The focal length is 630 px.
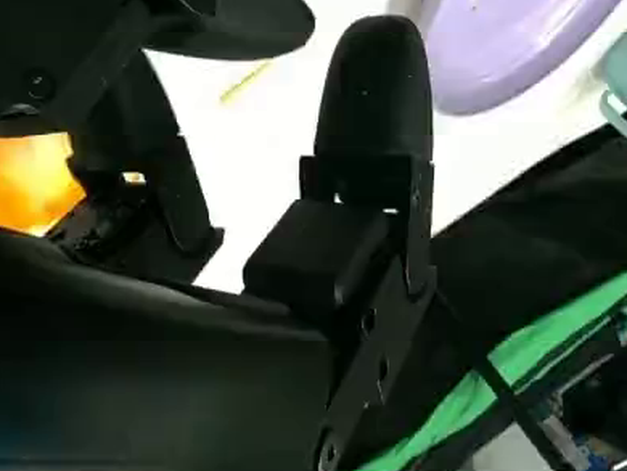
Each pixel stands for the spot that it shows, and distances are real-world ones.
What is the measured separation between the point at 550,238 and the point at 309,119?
0.738 meters

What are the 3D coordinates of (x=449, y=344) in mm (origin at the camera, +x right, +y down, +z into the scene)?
(198, 158, 919)

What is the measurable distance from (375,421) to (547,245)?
38.3cm

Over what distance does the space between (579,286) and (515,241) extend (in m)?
0.117

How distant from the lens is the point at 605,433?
2.965 m

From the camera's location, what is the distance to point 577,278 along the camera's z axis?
95.2cm

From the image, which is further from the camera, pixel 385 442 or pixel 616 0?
pixel 385 442

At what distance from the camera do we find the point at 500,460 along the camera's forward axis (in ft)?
4.957

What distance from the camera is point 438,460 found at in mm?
1155

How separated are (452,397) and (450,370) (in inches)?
1.58

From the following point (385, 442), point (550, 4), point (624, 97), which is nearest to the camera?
point (550, 4)

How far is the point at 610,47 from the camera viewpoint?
1.731ft

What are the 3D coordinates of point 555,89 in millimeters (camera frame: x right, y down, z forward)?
(208, -126, 524)

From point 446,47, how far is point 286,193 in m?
0.135

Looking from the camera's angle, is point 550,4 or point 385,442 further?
point 385,442

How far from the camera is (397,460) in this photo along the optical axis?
37.88 inches

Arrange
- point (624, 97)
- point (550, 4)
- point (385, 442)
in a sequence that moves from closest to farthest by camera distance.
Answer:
1. point (550, 4)
2. point (624, 97)
3. point (385, 442)

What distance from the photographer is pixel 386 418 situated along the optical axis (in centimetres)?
90.7

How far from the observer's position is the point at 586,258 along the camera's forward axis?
967 mm

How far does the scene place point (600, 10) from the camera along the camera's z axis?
41.1 cm

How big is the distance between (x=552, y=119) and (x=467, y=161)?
0.360 feet

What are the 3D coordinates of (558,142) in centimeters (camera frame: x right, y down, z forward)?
(25.3, -9.6, 63.2)
